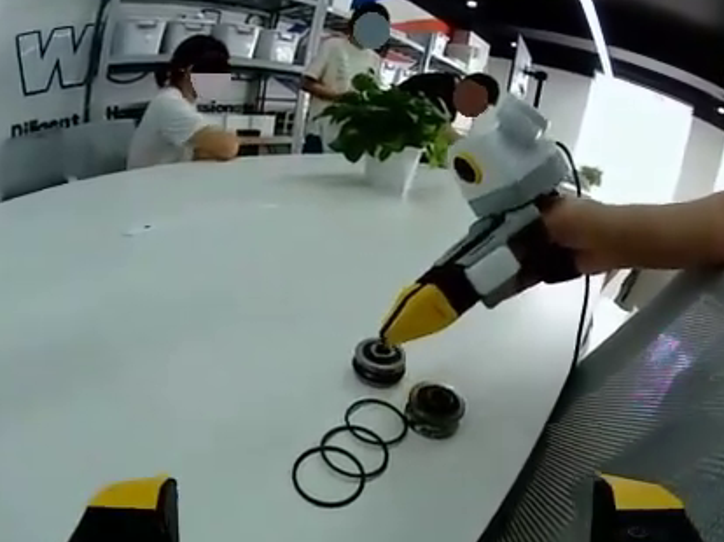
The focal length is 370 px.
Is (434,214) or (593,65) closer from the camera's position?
(434,214)

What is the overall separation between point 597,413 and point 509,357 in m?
0.11

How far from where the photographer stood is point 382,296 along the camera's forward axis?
416 millimetres

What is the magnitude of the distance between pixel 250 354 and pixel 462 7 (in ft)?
17.49

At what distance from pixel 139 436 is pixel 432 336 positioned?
273 millimetres

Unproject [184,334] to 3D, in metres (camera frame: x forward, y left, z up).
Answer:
(0.298, 0.158, -0.052)

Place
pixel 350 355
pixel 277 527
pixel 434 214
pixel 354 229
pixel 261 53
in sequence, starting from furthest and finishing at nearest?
pixel 261 53 → pixel 434 214 → pixel 354 229 → pixel 350 355 → pixel 277 527

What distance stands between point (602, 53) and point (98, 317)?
546.5cm

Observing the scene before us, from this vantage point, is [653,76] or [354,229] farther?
[653,76]

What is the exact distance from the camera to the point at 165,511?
0.08 meters

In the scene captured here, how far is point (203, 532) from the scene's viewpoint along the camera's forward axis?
0.14 metres

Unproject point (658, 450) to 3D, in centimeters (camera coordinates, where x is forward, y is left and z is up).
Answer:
(14.3, -17.1, -10.0)

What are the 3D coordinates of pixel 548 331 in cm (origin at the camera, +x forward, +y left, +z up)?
(39.7, -22.2, -6.8)

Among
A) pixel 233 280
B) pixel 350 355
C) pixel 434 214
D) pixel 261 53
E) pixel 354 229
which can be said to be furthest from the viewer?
pixel 261 53

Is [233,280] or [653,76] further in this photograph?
[653,76]

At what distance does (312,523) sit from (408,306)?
0.477 feet

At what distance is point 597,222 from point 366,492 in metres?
0.24

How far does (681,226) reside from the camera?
22.1 cm

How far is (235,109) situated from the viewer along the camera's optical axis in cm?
277.5

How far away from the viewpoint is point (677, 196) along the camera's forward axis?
3825 millimetres

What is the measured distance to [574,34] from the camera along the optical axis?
11.950ft

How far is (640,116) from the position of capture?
3967mm

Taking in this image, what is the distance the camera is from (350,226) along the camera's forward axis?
639 mm
